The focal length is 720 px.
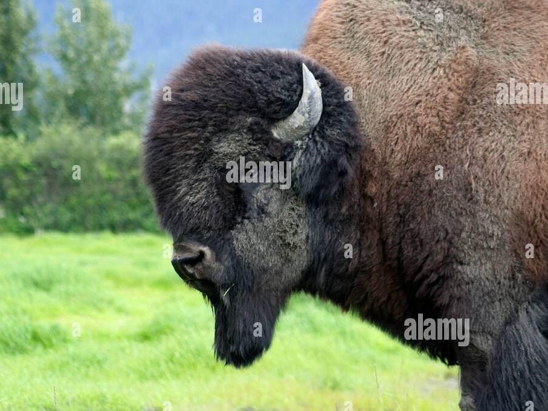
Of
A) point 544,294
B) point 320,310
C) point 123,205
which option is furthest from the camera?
point 123,205

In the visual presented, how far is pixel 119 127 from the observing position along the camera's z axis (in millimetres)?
35695

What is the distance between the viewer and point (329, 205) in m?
3.49

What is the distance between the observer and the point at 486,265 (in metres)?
3.16

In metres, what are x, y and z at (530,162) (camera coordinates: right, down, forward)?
(1.13, -0.19, 3.18)

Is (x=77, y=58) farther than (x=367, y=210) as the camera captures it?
Yes

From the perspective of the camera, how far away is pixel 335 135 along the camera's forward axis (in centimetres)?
335

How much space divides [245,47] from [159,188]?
85 cm

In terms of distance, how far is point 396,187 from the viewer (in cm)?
334

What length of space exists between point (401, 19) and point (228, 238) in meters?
1.40

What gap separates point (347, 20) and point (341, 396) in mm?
3855

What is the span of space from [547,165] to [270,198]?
125 cm

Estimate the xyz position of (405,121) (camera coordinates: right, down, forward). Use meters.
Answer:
(0.62, -0.39, 3.37)

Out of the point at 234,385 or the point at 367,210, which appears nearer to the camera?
the point at 367,210

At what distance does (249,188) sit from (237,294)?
20.6 inches

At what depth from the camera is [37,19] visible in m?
30.2

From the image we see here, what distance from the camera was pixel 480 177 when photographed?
317 cm

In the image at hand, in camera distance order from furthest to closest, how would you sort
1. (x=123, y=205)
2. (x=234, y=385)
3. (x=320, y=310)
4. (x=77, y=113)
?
1. (x=77, y=113)
2. (x=123, y=205)
3. (x=320, y=310)
4. (x=234, y=385)

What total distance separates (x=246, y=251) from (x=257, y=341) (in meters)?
0.52

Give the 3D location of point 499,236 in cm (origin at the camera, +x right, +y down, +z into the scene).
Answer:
(98, 14, 316)

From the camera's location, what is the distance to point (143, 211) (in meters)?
18.3

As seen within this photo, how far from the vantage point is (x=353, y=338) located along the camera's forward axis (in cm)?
858

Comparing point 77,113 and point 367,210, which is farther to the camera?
point 77,113
